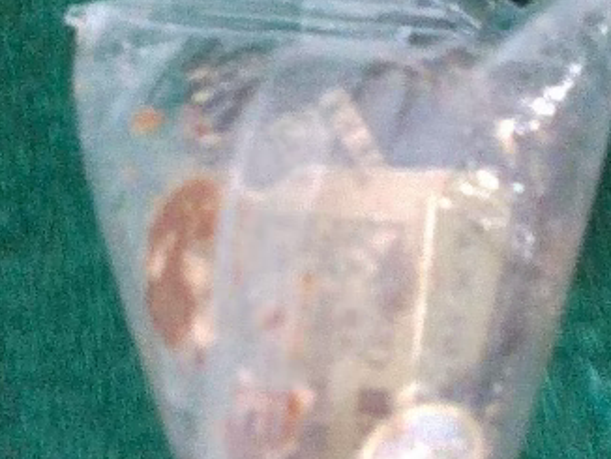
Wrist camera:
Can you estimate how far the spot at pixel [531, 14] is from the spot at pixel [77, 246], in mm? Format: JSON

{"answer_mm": 103}

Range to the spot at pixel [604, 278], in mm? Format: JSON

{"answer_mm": 229}

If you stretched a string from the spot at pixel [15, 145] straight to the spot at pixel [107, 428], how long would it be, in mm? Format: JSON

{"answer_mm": 64}

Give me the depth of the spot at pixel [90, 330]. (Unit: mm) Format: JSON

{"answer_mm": 243}

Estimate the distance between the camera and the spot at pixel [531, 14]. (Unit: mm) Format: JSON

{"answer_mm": 219}

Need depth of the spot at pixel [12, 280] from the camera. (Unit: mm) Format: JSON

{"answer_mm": 243}

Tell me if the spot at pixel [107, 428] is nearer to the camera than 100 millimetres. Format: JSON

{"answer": false}

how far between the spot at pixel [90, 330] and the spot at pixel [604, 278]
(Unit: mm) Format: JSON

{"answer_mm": 107}

